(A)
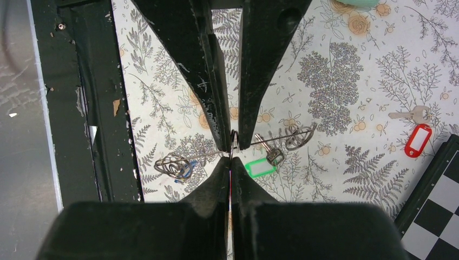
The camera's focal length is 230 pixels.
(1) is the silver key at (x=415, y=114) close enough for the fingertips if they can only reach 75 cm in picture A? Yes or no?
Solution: Yes
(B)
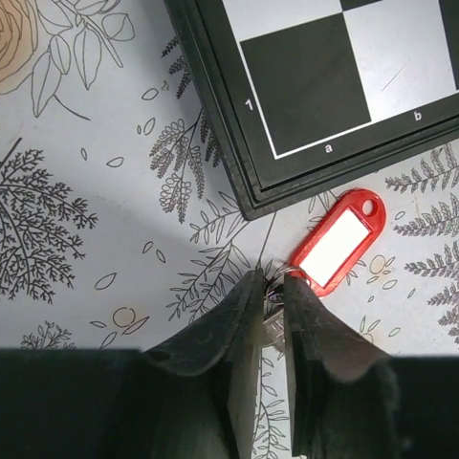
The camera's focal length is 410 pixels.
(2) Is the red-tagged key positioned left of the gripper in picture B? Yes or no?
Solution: No
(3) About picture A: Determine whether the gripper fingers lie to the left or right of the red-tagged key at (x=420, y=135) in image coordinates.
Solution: left
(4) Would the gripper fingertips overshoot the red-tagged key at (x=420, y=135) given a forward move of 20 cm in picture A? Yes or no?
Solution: Yes
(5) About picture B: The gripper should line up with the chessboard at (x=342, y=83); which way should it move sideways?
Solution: right
